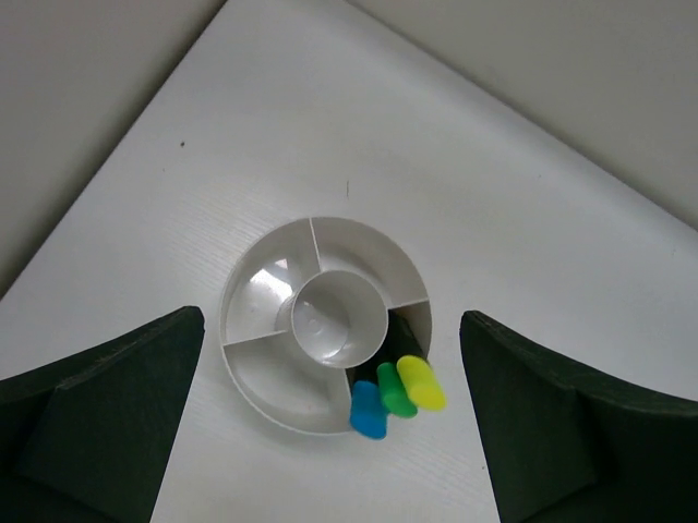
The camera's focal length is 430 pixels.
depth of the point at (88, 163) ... 35.4 cm
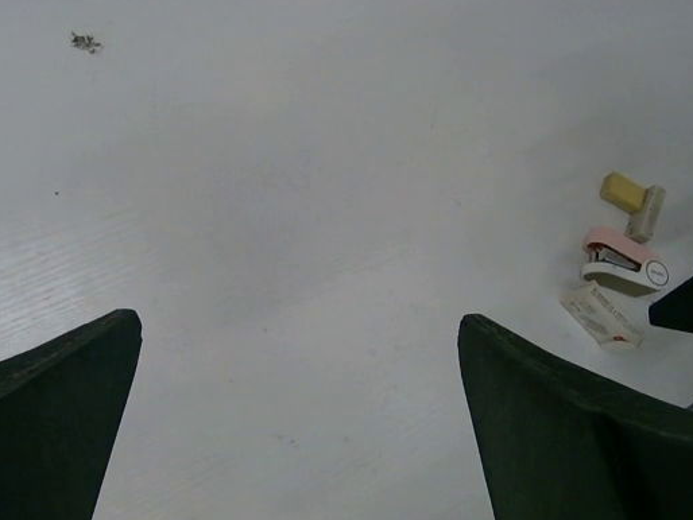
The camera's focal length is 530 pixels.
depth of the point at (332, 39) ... 42.7 cm
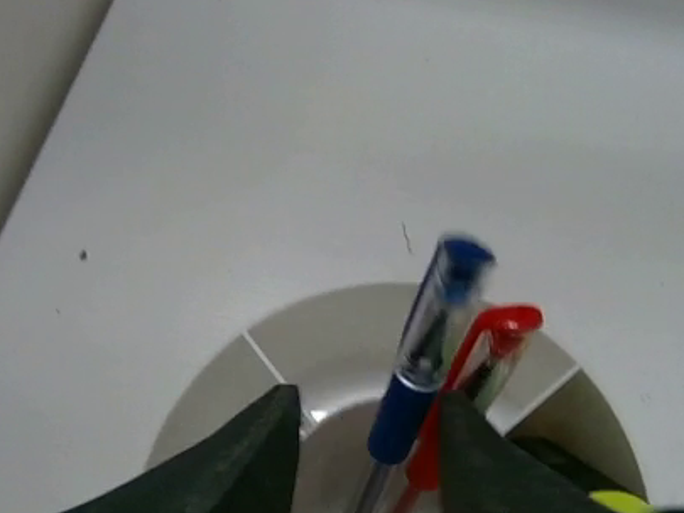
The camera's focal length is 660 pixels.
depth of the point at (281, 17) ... 38.6 cm
